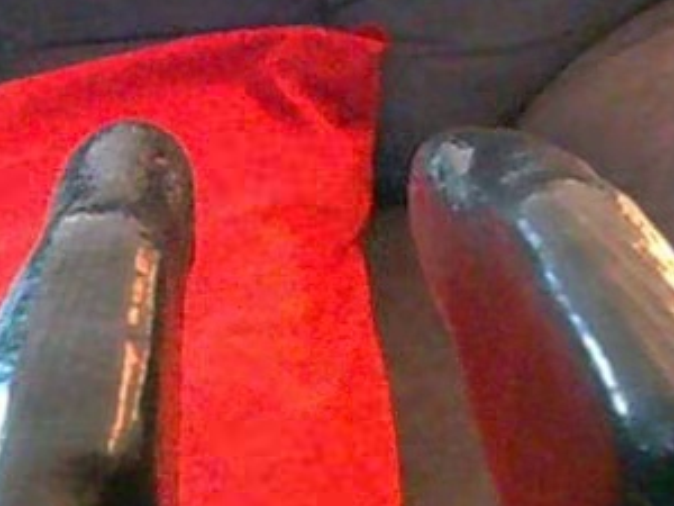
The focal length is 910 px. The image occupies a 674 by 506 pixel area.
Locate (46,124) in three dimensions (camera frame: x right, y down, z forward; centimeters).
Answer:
(-14.3, -6.3, 42.7)

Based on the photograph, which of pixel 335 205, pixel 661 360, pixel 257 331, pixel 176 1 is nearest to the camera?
pixel 661 360

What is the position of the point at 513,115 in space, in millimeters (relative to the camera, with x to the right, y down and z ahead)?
(104, -83, 555)

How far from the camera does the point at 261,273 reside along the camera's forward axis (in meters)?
0.35

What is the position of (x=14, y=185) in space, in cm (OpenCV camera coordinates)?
(-14.2, -2.9, 38.4)

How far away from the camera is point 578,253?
0.07 m

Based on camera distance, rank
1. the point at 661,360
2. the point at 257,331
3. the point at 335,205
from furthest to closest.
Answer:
the point at 335,205, the point at 257,331, the point at 661,360

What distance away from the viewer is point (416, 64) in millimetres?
539

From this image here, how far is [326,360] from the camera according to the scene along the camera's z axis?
0.34 meters

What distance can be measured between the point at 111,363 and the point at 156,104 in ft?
1.32

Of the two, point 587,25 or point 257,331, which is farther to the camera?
point 587,25

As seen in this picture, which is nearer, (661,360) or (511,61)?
(661,360)

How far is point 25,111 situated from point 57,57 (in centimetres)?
12.5

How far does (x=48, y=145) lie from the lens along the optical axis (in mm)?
414

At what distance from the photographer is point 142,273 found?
0.07 metres

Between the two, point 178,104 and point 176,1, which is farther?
point 176,1

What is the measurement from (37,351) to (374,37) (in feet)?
1.54

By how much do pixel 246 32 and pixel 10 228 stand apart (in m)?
0.18

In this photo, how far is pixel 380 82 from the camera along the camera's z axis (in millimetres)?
539

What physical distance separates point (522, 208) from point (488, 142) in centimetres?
1.6

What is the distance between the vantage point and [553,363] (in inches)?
2.76

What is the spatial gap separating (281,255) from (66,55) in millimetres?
263

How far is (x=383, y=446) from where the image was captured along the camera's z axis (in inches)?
13.05
